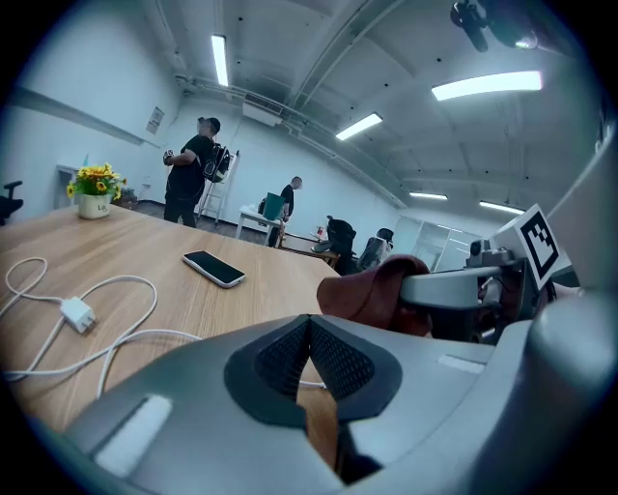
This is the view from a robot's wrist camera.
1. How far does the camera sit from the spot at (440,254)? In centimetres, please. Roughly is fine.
372 centimetres
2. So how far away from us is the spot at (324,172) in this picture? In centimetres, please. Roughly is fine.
403 centimetres
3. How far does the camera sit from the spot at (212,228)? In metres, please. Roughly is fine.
2.83 metres
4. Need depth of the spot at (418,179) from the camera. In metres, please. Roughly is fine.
3.90 metres
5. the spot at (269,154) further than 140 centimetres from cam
Yes
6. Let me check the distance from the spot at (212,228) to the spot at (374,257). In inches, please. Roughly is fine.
127 inches
